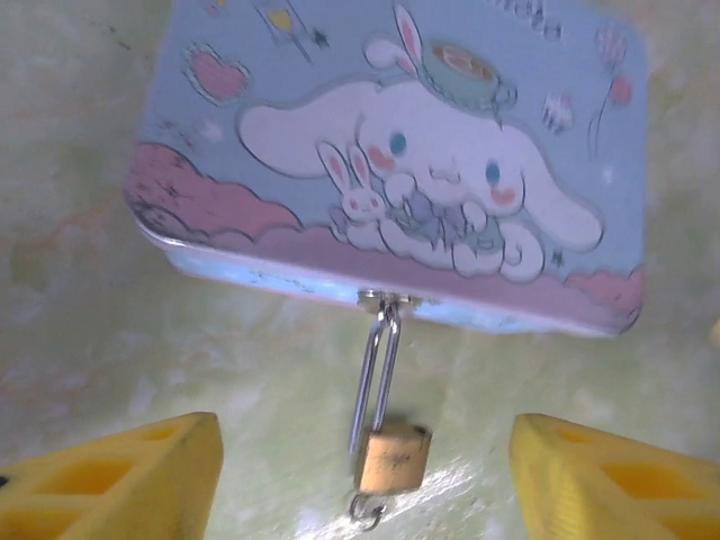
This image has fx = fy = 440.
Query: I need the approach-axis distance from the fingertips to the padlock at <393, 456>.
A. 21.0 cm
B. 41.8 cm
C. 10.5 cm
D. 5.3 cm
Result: D
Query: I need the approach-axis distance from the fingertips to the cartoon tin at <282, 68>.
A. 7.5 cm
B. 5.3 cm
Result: A
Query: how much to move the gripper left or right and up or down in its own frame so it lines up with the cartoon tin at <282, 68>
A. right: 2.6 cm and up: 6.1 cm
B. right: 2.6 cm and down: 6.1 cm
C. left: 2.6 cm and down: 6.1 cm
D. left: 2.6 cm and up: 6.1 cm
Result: D
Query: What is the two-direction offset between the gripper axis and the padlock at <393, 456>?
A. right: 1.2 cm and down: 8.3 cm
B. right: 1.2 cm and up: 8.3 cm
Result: A
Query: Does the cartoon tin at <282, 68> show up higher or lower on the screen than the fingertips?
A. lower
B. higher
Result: B
